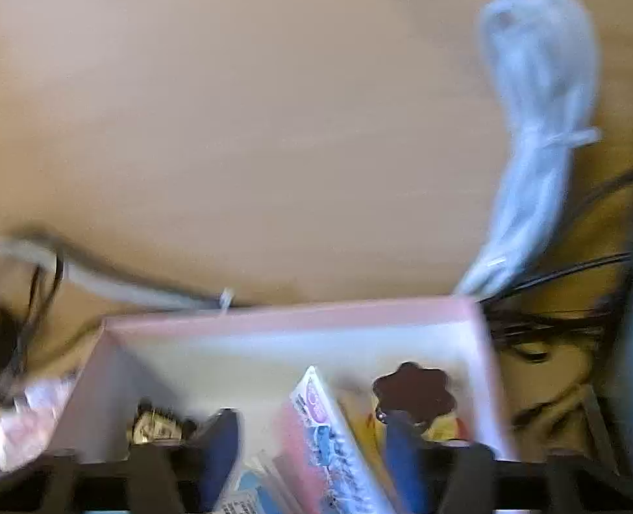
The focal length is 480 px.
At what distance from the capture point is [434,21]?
0.761ft

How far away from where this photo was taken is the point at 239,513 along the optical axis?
17.8 centimetres

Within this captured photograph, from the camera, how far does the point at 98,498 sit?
7.4cm

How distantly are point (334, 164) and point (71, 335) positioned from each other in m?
0.25

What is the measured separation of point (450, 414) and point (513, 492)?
140 millimetres

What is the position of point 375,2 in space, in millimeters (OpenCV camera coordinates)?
(31, -134, 229)

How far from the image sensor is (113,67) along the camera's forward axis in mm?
251

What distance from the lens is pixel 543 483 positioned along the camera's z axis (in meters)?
0.07

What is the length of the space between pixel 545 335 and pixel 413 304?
0.10 m

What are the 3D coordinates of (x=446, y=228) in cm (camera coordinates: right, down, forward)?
(8.1, -1.9, 29.9)

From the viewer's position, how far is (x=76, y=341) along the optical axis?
349 millimetres

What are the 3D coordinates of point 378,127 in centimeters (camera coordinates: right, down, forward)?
(3.5, -7.3, 26.7)

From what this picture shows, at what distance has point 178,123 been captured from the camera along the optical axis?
270mm

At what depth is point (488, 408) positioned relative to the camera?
0.18 m

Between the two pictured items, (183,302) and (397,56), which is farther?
(183,302)

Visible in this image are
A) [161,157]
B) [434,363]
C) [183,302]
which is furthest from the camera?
[183,302]

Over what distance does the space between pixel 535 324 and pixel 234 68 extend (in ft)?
0.78

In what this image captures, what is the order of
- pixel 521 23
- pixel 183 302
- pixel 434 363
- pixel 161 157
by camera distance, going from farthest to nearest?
pixel 183 302 → pixel 161 157 → pixel 434 363 → pixel 521 23

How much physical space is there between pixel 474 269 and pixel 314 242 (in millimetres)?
101

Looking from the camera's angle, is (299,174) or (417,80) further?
(299,174)

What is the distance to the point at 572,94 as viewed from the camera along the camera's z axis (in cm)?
20.4

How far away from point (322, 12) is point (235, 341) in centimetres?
18.5
